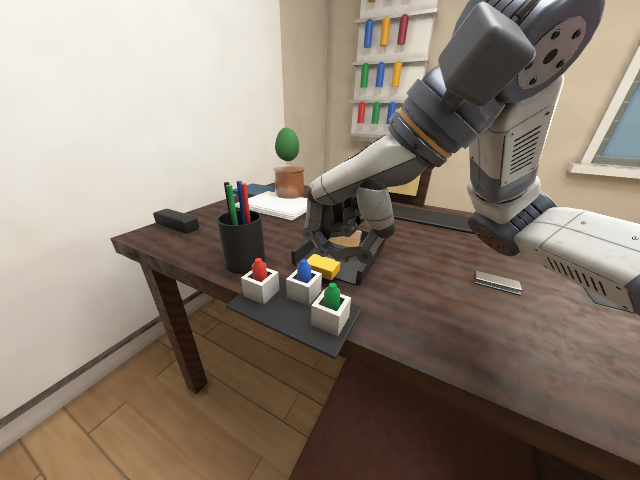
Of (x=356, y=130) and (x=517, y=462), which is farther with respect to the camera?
(x=356, y=130)

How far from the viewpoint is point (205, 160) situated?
126.2 cm

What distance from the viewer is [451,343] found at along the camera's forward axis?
1.372ft

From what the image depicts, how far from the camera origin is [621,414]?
32.3 centimetres

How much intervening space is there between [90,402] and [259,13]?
2.08 m

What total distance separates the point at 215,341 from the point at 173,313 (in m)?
0.54

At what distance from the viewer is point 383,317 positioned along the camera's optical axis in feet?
1.54

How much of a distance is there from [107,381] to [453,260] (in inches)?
60.34

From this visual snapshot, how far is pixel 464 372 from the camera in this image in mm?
371

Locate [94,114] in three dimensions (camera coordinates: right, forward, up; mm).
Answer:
(-787, 840, 438)

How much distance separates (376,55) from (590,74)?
140.0cm

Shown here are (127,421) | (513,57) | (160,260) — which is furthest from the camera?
(127,421)

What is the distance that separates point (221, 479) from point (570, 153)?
8.919ft

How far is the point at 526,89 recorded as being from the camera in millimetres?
158

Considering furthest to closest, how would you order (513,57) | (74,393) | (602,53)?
(602,53), (74,393), (513,57)

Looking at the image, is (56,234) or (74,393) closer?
(56,234)

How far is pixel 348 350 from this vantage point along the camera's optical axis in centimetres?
43.0

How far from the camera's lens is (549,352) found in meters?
0.41

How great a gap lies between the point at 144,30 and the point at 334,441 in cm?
171.5

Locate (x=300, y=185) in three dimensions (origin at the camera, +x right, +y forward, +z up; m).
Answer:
(-0.084, 1.031, 0.234)

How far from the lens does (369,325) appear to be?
450 millimetres

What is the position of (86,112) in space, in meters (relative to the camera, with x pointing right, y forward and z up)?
(-0.796, 0.821, 0.435)

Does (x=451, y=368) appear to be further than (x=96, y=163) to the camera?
No
